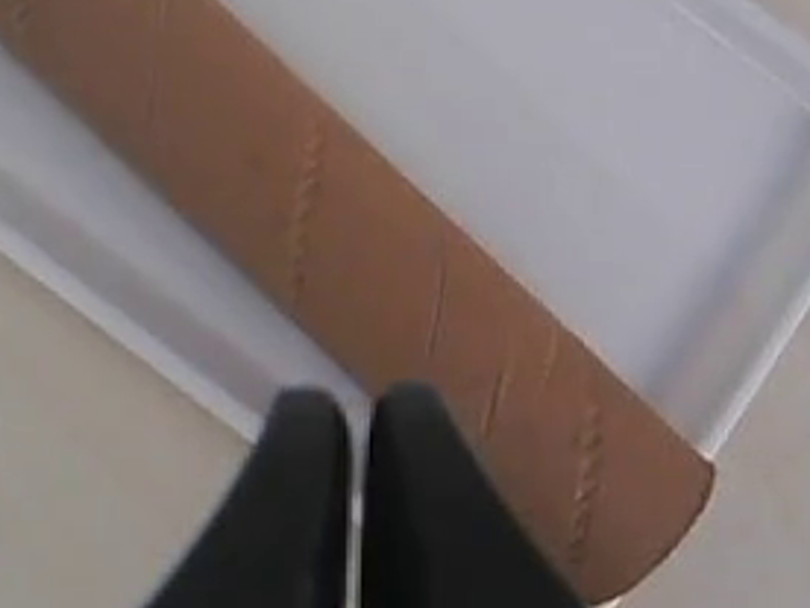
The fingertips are 0.30 m off the tabletop.
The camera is 0.42 m above the tabletop.
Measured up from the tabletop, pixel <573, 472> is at 0.05 m.
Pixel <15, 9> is 0.05 m above the tabletop.
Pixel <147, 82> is 0.05 m above the tabletop.
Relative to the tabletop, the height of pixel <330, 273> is 0.05 m.
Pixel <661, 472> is 0.05 m above the tabletop.
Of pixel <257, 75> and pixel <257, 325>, pixel <257, 75> is higher.
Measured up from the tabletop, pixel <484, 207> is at 0.00 m.
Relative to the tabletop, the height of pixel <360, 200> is 0.05 m.
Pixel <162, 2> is 0.05 m above the tabletop.
